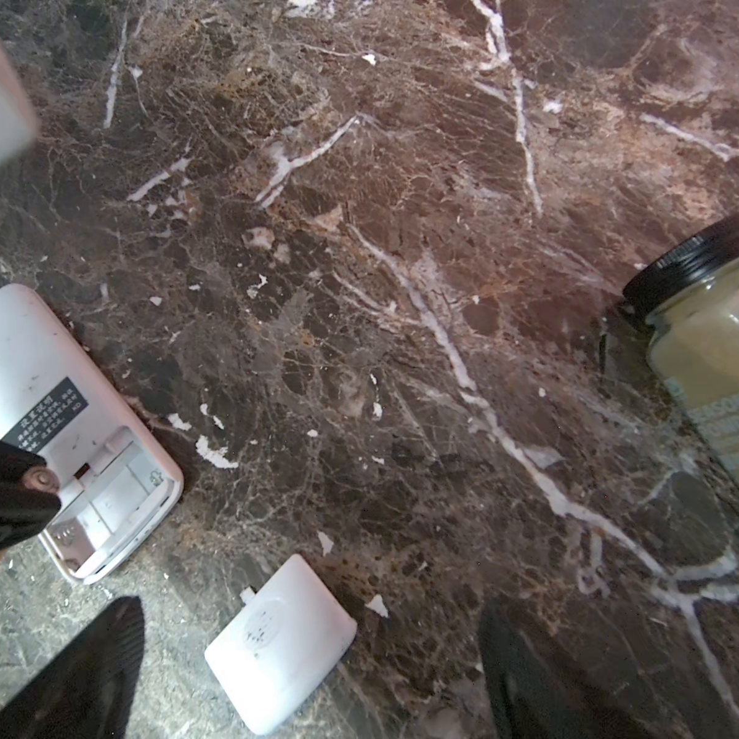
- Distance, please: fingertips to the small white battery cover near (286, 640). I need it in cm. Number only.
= 6.6
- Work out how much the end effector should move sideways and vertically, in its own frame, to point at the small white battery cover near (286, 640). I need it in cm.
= 0.7 to the left, then 5.7 down
